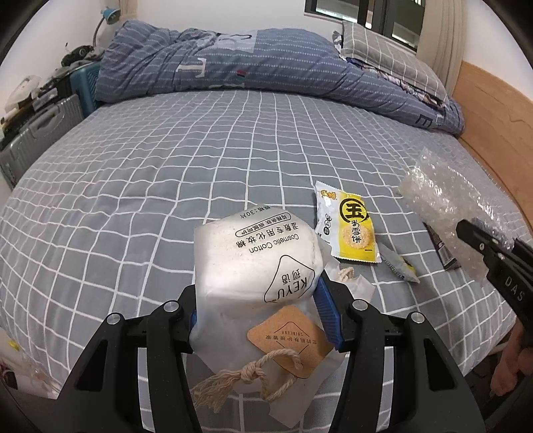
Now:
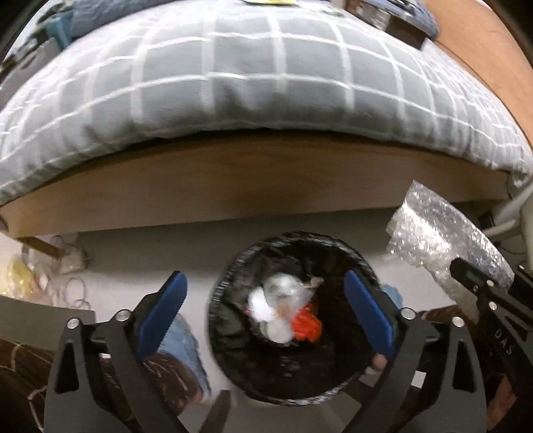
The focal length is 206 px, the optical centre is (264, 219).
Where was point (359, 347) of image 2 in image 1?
out of view
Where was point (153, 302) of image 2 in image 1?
on the gripper
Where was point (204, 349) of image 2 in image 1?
out of view
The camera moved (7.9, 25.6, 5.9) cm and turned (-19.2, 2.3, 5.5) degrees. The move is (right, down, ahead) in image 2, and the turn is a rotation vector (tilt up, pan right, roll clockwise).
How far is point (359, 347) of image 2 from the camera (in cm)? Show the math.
Same point in image 1: out of view, so can't triangulate
Depth by eye: about 27.3 cm
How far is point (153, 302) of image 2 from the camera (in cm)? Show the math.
Same point in image 1: it moves with the camera, so can't triangulate
Depth by eye: about 7.5 cm
